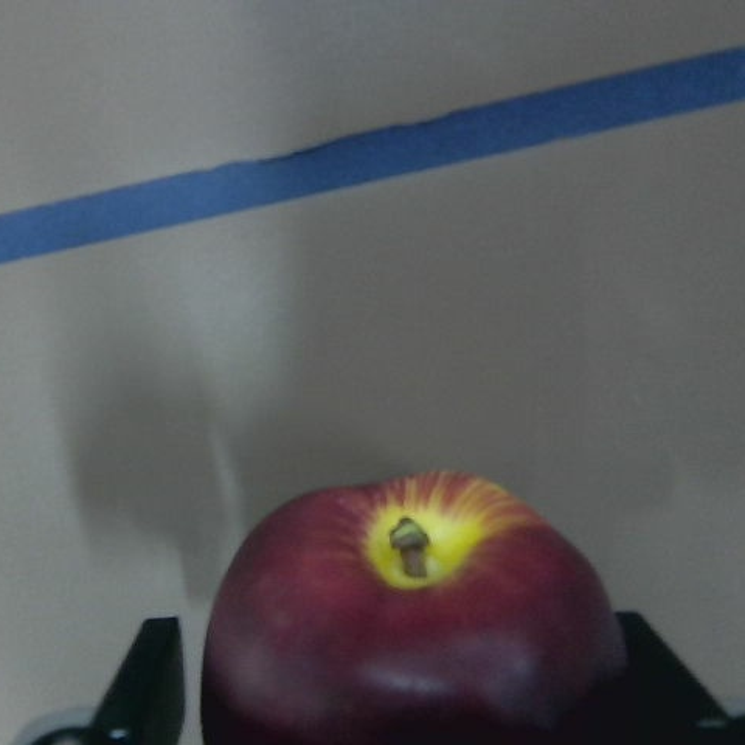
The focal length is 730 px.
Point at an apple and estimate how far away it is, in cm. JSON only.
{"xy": [413, 630], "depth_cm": 12.4}
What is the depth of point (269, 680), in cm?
12.3
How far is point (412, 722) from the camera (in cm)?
11.7
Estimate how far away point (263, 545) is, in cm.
14.3
